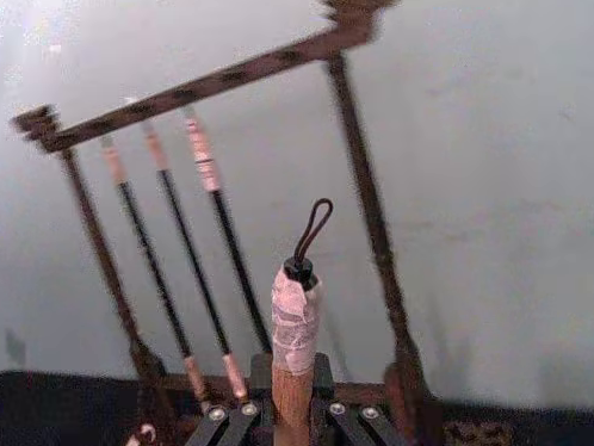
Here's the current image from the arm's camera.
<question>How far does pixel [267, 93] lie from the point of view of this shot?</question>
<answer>About 0.424m</answer>
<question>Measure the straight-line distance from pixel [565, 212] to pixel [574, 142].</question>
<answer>About 0.053m</answer>
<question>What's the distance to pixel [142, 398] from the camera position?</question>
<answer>About 0.430m</answer>
